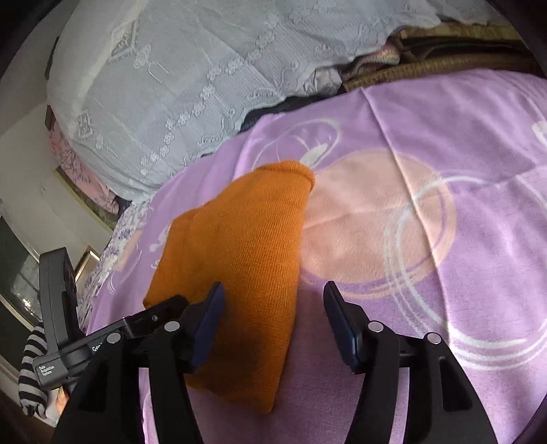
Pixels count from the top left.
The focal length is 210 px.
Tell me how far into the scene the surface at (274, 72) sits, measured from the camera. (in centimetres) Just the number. 40.9
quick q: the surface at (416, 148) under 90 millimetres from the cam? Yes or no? No
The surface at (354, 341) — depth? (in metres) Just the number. 0.069
